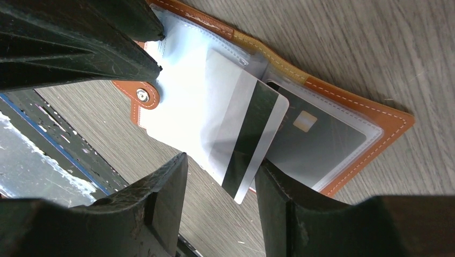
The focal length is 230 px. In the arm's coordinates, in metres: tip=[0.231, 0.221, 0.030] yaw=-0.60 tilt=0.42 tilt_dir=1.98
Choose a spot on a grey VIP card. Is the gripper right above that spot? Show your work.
Grey VIP card: at (315, 141)
Spot straight below the gripper: (220, 159)
Error right in the image ≈ 0.053 m
Error up in the image ≈ 0.028 m
Image right, in the arm's axes = (cos(yaw), sin(yaw)) = (cos(-0.60), sin(-0.60)) = (0.825, -0.565)
Image up, in the arm's axes = (-sin(yaw), cos(yaw)) = (0.565, 0.825)
Move = error right × image right + error up × image up = 0.053 × (0.825, -0.565) + 0.028 × (0.565, 0.825) = (0.060, -0.007) m
Target = tip + move = (0.231, 0.221) + (0.060, -0.007) = (0.291, 0.214) m
Length of the move = √(0.060² + (-0.007)²) = 0.060 m
Lined up (within 0.02 m)? 0.060 ≥ 0.02, so no
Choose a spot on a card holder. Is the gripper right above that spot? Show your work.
Card holder: at (390, 121)
Spot straight below the gripper: (220, 159)
Error right in the image ≈ 0.083 m
Error up in the image ≈ 0.041 m
Image right, in the arm's axes = (cos(yaw), sin(yaw)) = (cos(-0.60), sin(-0.60)) = (0.825, -0.565)
Image up, in the arm's axes = (-sin(yaw), cos(yaw)) = (0.565, 0.825)
Move = error right × image right + error up × image up = 0.083 × (0.825, -0.565) + 0.041 × (0.565, 0.825) = (0.092, -0.013) m
Target = tip + move = (0.231, 0.221) + (0.092, -0.013) = (0.323, 0.208) m
Length of the move = √(0.092² + (-0.013)²) = 0.093 m
Lined up (within 0.02 m)? 0.093 ≥ 0.02, so no
